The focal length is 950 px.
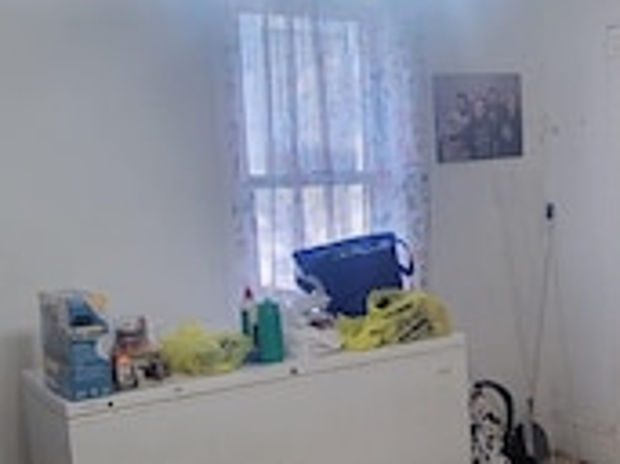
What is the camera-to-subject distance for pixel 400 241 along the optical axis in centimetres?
435

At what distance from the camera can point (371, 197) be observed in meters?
4.34

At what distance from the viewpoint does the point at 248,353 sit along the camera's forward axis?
324cm

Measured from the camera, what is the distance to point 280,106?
4.05 meters

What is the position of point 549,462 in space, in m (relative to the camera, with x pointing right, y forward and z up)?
(1.16, 4.44, -1.11)

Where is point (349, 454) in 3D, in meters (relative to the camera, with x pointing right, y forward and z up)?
(0.16, 3.28, -0.76)

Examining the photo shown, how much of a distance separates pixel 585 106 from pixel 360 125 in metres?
1.01

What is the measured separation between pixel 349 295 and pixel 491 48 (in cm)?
144

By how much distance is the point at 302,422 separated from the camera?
126 inches

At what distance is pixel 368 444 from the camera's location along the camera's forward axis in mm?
3311

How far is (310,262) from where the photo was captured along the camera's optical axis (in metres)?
4.01

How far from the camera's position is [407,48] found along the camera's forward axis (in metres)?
4.32

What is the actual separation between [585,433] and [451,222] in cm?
121

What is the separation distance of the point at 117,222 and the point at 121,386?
893mm

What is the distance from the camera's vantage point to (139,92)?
3.76m

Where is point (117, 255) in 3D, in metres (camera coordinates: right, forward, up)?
(-0.65, 3.76, -0.09)

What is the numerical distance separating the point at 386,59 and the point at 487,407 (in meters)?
1.66
